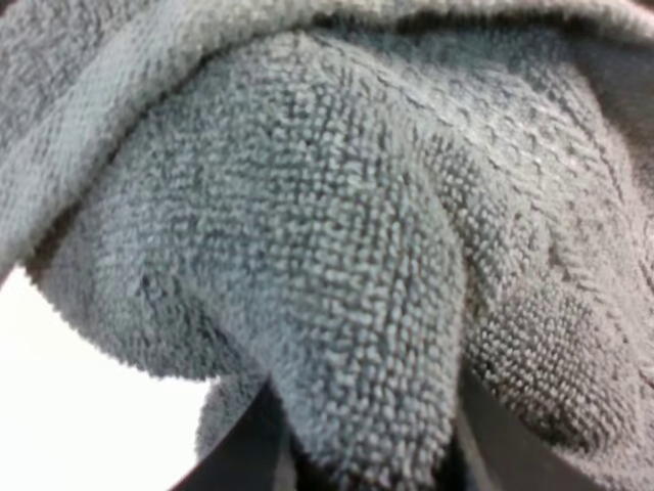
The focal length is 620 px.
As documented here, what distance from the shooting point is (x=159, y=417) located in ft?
1.424

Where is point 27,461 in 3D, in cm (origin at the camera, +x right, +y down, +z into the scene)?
(-21.9, 14.8, 44.7)

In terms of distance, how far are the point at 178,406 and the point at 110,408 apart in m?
0.050

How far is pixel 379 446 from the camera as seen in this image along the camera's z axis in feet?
0.300

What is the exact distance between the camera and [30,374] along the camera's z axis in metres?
0.480

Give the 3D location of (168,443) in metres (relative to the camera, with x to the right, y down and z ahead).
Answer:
(-0.113, 0.128, 0.426)

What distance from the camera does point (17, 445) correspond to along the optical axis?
0.457m

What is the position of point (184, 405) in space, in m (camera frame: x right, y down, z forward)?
(-0.105, 0.105, 0.437)

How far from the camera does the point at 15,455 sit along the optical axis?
45.4 cm

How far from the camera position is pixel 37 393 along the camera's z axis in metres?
0.471

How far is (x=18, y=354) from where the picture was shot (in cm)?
49.0

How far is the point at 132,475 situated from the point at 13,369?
142 millimetres

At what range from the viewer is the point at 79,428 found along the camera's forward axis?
1.454 ft

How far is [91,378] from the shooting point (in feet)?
1.505

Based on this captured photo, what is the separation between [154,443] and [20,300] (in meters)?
0.177

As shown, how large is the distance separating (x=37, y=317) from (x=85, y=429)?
109mm

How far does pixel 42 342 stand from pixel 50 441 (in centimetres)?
8.1
